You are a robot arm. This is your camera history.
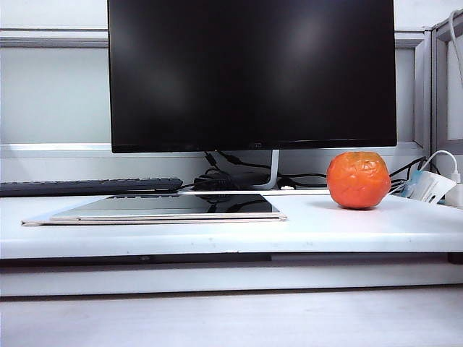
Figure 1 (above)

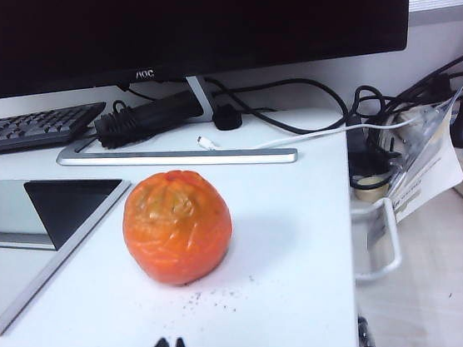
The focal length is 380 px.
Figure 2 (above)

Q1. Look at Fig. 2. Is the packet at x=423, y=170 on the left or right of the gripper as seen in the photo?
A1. Right.

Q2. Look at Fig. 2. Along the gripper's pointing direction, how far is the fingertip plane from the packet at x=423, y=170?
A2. Roughly 22.3 cm.

